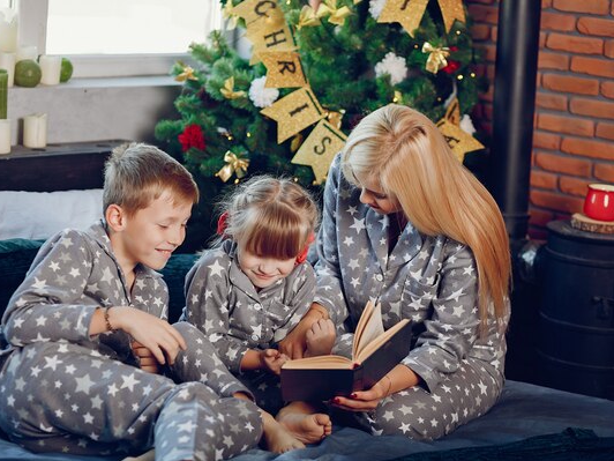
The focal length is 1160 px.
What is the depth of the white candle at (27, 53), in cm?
401.2
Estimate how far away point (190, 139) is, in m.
4.09
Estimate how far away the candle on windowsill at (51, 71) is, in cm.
407.8
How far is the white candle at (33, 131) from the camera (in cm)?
398.4
